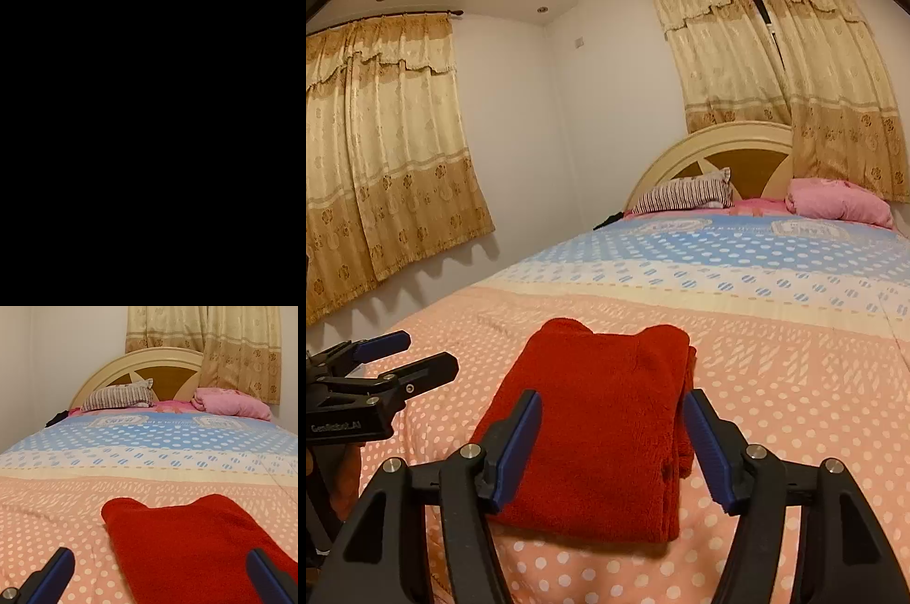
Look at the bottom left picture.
- The pink pillow at (235,403) or the striped pillow at (118,398), farther from camera?
= striped pillow
- Can you tell me whether point (272,488) or point (103,380) is closer to the camera?
= point (272,488)
- What's the spatial distance between the striped pillow at (118,398) and point (135,486)? (in millimeters)
= 1313
- Is point (225,510) less than 100 millimetres away from where the picture was taken?
= No.
- Compute the depth of point (213,548) in camera coordinates. (in millimeters)
= 215
- For the log: distance between point (225,510) and the pink pillow at (235,403)? (in millimeters)
= 1290
